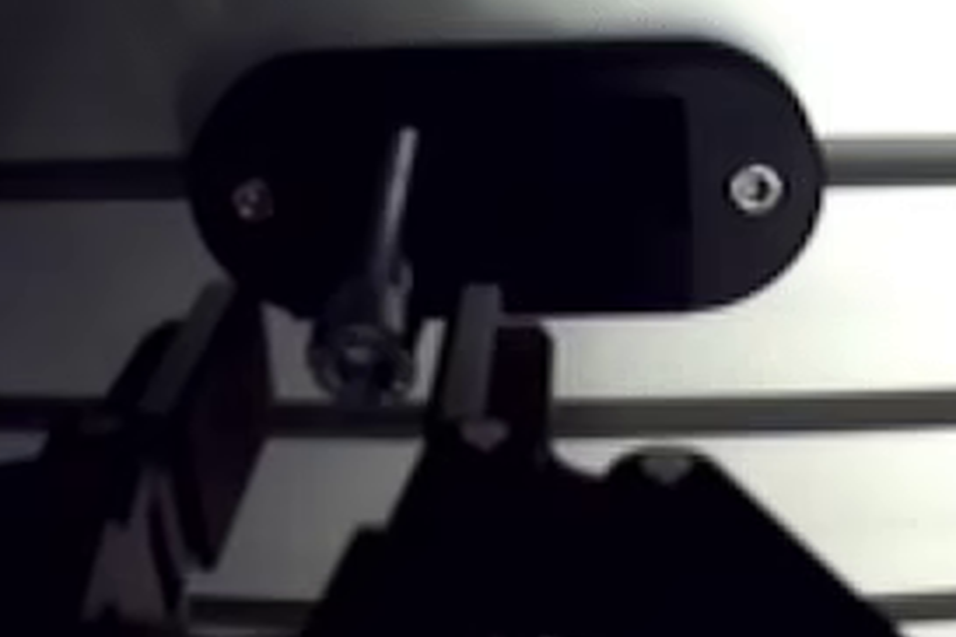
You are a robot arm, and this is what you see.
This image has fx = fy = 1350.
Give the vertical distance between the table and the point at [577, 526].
0.102 m.
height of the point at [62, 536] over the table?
0.115 m.
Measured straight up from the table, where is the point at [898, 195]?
0.000 m.
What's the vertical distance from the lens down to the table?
0.206 m.
